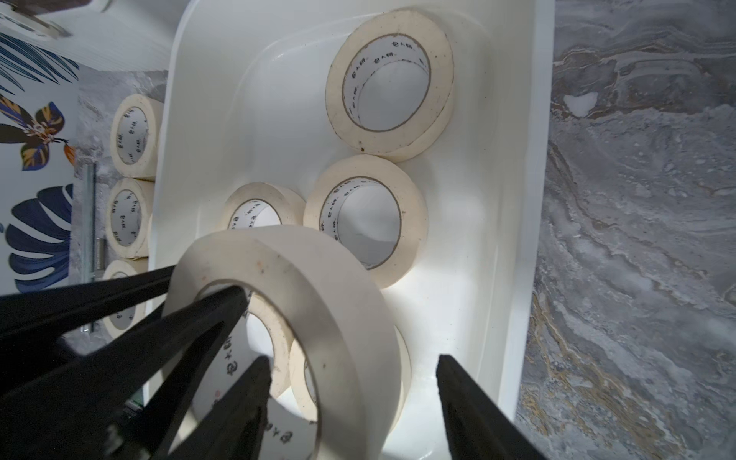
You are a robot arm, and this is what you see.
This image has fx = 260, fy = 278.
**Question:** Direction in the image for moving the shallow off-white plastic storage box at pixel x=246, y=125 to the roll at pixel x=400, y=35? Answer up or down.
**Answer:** up

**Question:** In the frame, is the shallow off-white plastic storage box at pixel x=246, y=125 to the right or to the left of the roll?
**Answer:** left

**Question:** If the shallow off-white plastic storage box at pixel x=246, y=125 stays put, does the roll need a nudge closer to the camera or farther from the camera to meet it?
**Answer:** farther

